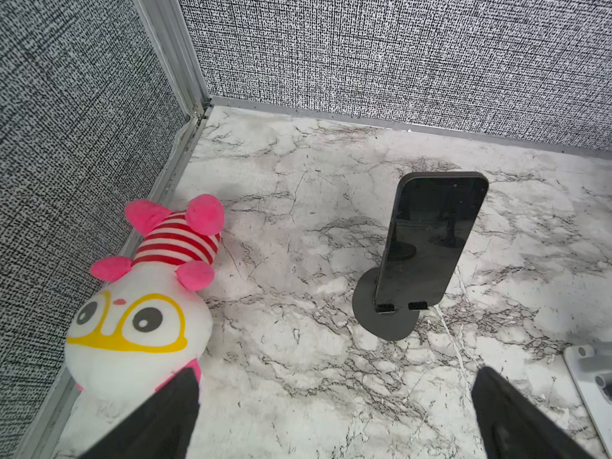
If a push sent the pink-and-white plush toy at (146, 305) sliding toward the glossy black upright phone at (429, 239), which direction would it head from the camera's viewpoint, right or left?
Right.
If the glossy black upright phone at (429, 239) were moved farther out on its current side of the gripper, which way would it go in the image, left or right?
Right.
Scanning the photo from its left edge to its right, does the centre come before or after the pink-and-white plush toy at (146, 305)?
After.
